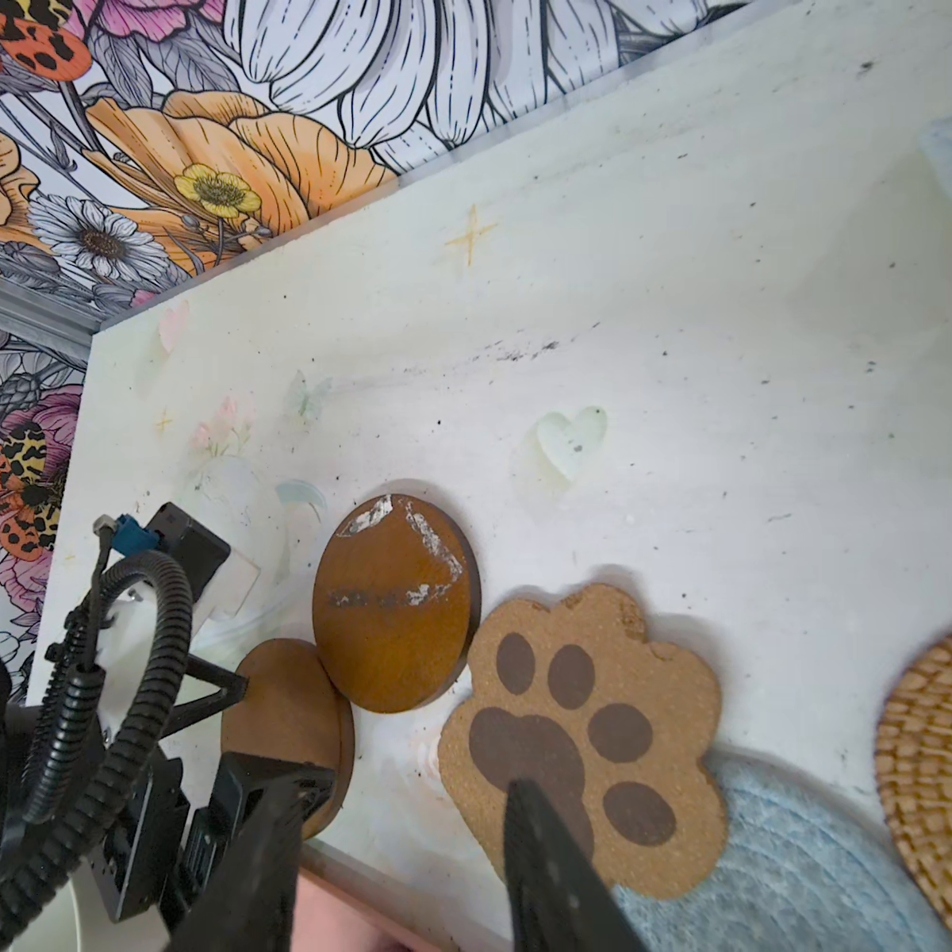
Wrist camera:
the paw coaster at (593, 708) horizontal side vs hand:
right
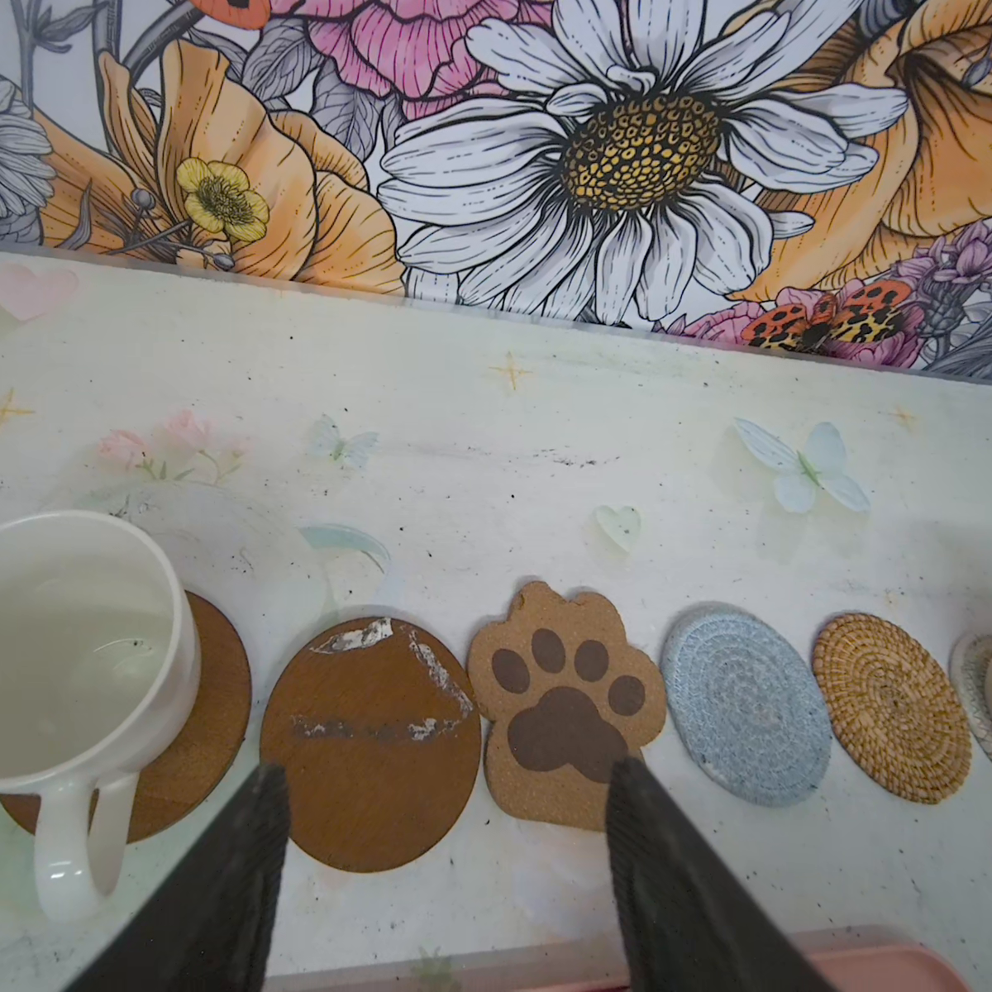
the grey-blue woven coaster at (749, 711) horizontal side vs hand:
right
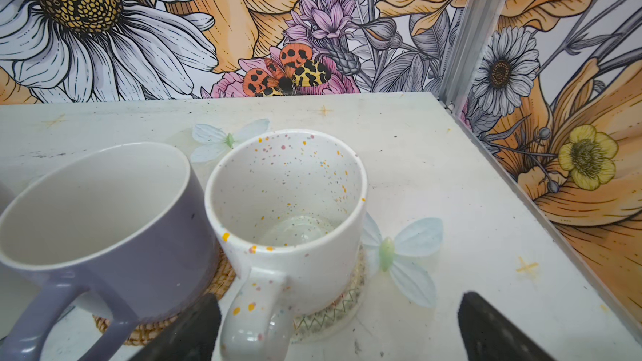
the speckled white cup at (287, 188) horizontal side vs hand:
left
